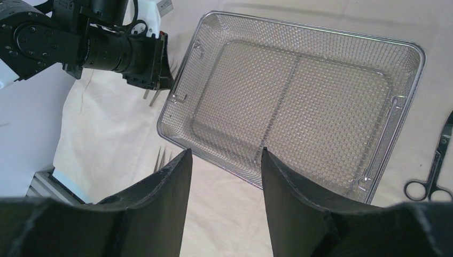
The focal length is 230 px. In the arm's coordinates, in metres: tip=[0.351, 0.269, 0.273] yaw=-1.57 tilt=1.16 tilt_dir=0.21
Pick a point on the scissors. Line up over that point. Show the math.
Scissors: at (430, 186)
Spot straight below the gripper: (292, 170)
Offset right in the picture ≈ 0.178 m
Offset up in the picture ≈ -0.023 m
Picture right, in the arm's axes = (cos(yaw), sin(yaw)) = (cos(-1.57), sin(-1.57)) = (0.001, -1.000)
Picture up, in the arm's axes = (-sin(yaw), cos(yaw)) = (1.000, 0.001)
Move = offset right × picture right + offset up × picture up = 0.178 × (0.001, -1.000) + (-0.023) × (1.000, 0.001) = (-0.023, -0.178) m
Target = tip + move = (0.351, 0.269) + (-0.023, -0.178) = (0.328, 0.091) m
Distance to move = √((-0.023)² + (-0.178)²) = 0.179 m
Lined up before moving (within 0.02 m)? 0.179 ≥ 0.02, so no
